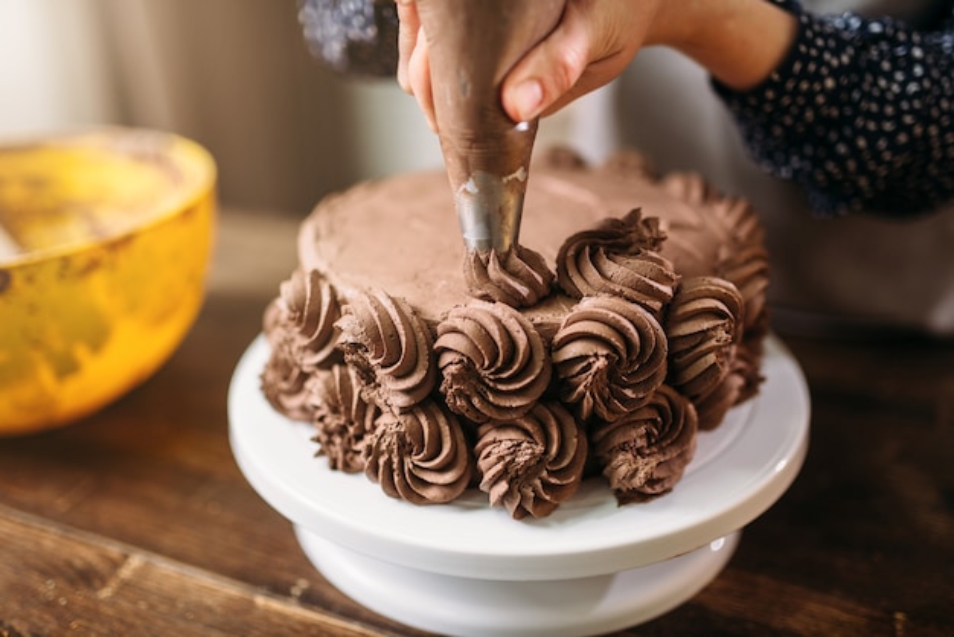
depth at point column 808, row 86: 67.5 centimetres
camera depth of the piped swirl at column 608, row 357: 57.1 centimetres
point column 611, row 433 depth: 59.5 centimetres
point column 611, row 433–the piped swirl at column 608, row 357 distance: 4.1 centimetres
distance point column 884, row 492 to point column 808, row 86: 20.1 centimetres
